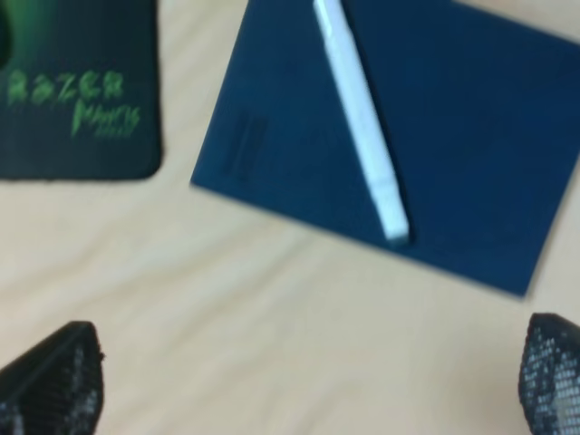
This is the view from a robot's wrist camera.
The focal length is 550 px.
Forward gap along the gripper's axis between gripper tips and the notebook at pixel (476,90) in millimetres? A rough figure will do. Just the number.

234

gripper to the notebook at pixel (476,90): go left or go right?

right

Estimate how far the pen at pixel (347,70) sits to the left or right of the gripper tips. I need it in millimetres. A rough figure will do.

right: 38

